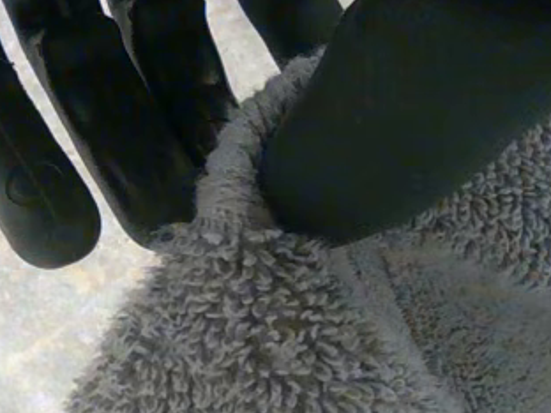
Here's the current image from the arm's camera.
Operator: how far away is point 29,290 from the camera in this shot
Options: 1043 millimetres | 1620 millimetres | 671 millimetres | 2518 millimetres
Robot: 671 millimetres
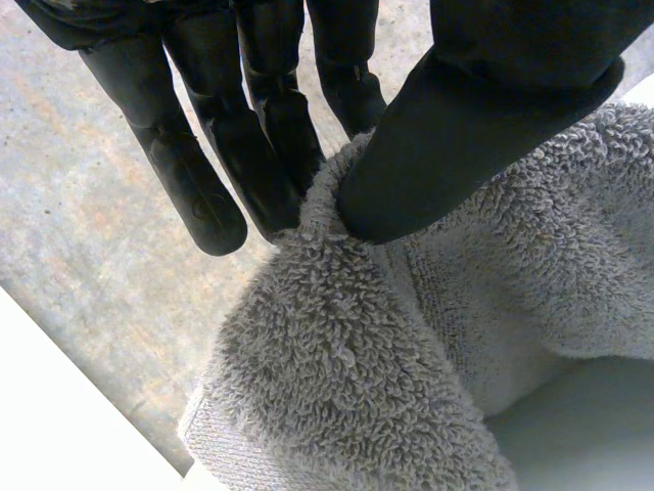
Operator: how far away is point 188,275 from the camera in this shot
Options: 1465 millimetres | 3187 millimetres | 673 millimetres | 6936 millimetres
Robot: 673 millimetres
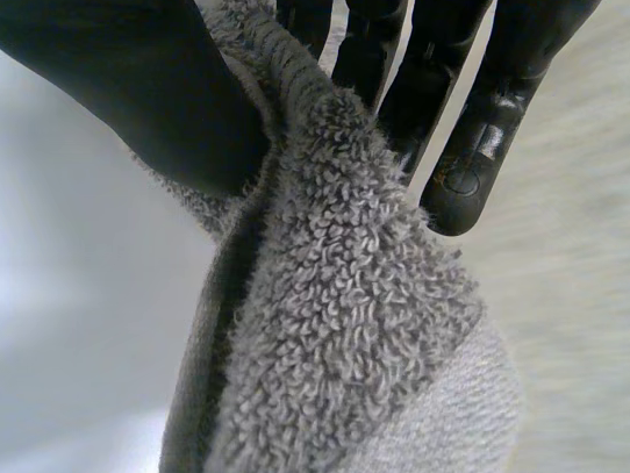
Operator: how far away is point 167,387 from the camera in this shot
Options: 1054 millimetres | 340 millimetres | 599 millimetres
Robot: 340 millimetres
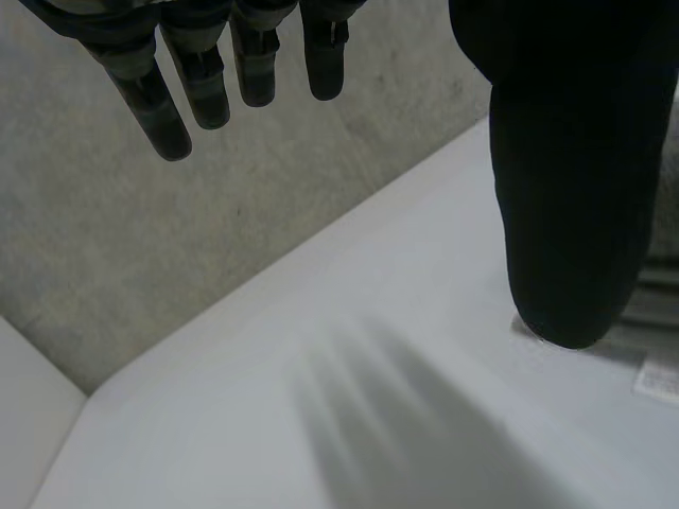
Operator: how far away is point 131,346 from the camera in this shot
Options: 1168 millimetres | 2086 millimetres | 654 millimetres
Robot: 654 millimetres
